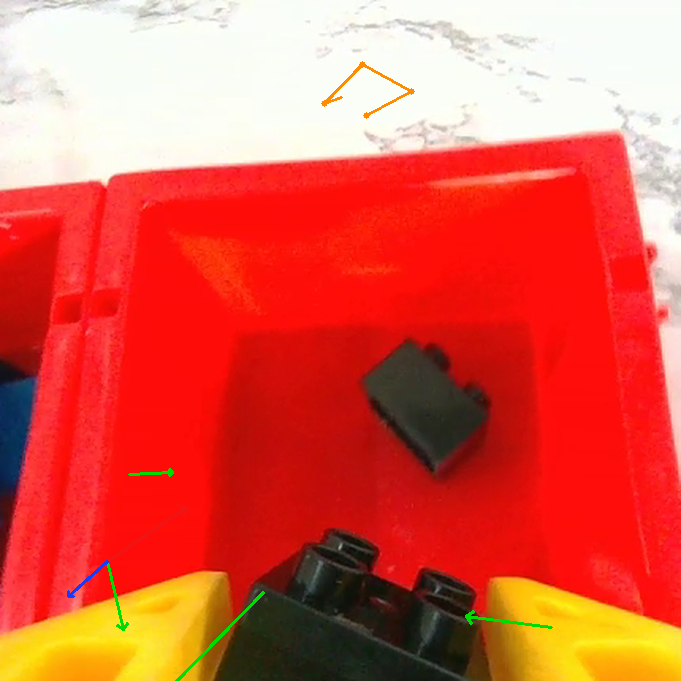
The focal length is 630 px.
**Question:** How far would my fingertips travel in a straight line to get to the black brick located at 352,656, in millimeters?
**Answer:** approximately 16 millimetres

